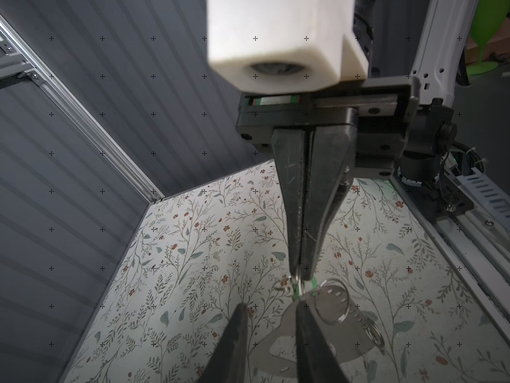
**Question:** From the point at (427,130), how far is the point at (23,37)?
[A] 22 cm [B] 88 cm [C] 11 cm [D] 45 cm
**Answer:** B

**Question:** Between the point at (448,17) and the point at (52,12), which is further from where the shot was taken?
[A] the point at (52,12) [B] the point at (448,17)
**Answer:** A

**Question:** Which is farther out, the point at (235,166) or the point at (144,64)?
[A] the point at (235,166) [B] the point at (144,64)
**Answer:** A

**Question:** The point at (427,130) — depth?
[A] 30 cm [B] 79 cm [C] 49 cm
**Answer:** A

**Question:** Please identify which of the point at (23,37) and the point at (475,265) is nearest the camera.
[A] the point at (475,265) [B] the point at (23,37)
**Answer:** A

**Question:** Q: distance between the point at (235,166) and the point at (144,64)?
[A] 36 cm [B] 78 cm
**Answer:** A

